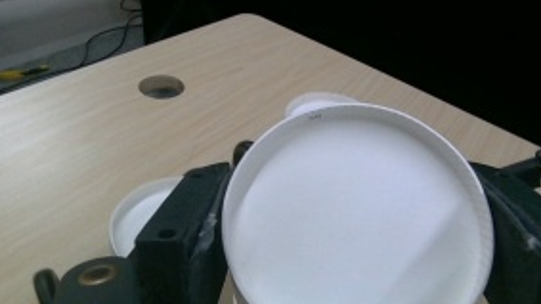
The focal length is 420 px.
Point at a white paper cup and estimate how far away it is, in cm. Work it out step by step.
Pixel: (358, 218)
Endpoints: (230, 268), (490, 225)
Size in pixels = √((490 − 230)² + (268 − 225)²) = 264 px
Real size ≈ 5.0 cm
Depth = focal length × real size ÷ size in pixels = 420 × 5.0 ÷ 264 = 8.0 cm
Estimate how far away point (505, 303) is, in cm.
8.0
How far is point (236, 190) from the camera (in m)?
0.080
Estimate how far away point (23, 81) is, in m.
1.467
